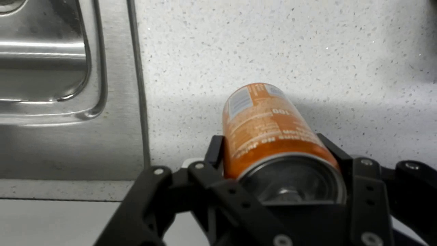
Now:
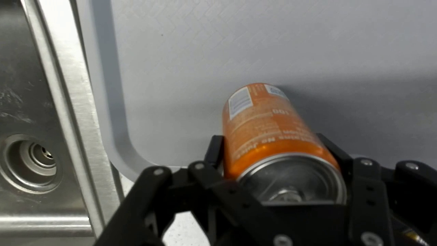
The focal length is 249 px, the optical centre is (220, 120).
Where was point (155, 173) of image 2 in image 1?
on the gripper
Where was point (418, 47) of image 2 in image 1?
out of view
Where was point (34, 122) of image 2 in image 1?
out of view
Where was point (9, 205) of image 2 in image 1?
out of view
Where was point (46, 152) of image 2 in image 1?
out of view
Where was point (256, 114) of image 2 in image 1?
moved
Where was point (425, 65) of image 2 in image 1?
out of view
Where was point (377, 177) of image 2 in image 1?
on the gripper
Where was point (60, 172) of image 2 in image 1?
out of view
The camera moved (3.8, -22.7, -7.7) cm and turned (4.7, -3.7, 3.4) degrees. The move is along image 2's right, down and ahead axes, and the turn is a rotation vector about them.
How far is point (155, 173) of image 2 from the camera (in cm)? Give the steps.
Match in image 1: it moves with the camera, so can't triangulate
Depth ≈ 11.5 cm
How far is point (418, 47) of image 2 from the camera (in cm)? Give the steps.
Match in image 1: out of view, so can't triangulate
Depth ≈ 20.8 cm
